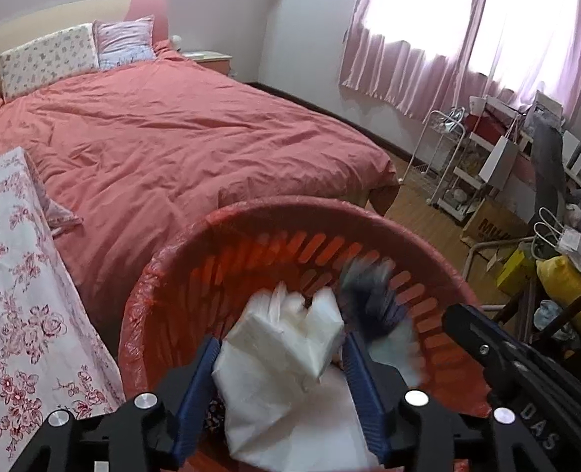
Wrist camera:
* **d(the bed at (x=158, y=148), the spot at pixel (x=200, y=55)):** 1.67 meters
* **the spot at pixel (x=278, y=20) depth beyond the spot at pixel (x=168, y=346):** 2.28 meters
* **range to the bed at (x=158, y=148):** 0.82 meters
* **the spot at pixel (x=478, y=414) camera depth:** 0.16 meters
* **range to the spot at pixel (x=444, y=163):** 2.01 meters
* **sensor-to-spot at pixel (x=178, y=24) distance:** 1.97 meters
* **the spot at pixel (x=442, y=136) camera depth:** 1.95 meters
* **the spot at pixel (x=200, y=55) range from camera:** 2.00 meters
